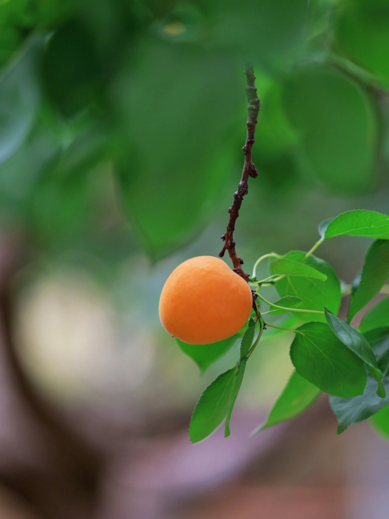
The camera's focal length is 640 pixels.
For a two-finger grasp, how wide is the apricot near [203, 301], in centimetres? 4 centimetres.
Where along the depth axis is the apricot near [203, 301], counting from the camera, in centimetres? 29 centimetres.
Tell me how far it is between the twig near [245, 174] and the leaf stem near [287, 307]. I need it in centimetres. 7 centimetres.
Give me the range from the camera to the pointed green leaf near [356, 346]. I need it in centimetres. 28 centimetres.
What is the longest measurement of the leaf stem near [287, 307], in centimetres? 3 centimetres.
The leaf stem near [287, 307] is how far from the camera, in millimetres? 304 millimetres.
